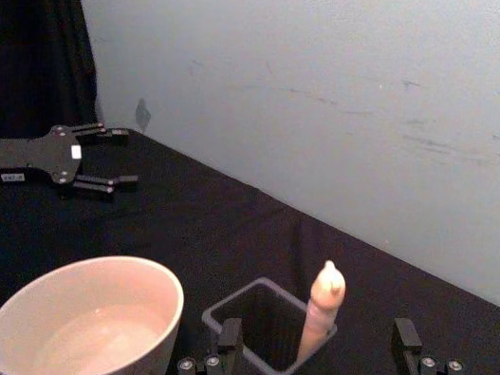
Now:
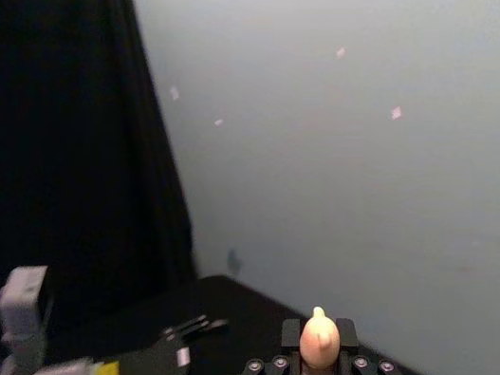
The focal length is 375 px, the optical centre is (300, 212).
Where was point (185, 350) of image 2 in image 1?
[77, 147]
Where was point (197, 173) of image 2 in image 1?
[104, 4]
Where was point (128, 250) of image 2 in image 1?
[13, 84]
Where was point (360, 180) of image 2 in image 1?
[283, 18]
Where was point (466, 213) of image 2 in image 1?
[377, 56]
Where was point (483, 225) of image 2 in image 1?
[389, 69]
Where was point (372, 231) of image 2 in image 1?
[288, 75]
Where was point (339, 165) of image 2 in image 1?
[264, 0]
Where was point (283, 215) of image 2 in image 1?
[199, 57]
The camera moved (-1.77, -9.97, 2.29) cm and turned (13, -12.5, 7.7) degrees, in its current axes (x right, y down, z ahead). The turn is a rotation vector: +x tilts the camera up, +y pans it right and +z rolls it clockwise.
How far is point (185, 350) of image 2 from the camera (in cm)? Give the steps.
In image 1: (77, 147)
Lens distortion: small
Without the rotation = (77, 147) rotated by (-13, 12.5, -7.7) degrees = (177, 257)
Shift in y = 257 − 350 = -93 px
Pixels from centre = 257 − 212 = 45 px
Depth = (focal length × move down − pixels from centre × move ahead) ÷ shift = (375 × (-9.97) − 45 × 2.29) ÷ (-93) = (-3738.75 − 103.05) ÷ (-93) = -3841.8 ÷ (-93) = 41.3 cm
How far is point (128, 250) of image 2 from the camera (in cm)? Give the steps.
In image 1: (13, 84)
Lens distortion: small
Without the rotation = (13, 84) rotated by (-13, 12.5, -7.7) degrees = (126, 211)
Shift in y = 211 − 250 = -39 px
Pixels from centre = 211 − 212 = -1 px
Depth = (focal length × move down − pixels from centre × move ahead) ÷ shift = (375 × (-9.97) − (-1) × 2.29) ÷ (-39) = (-3738.75 − (-2.29)) ÷ (-39) = -3736.46 ÷ (-39) = 95.8 cm
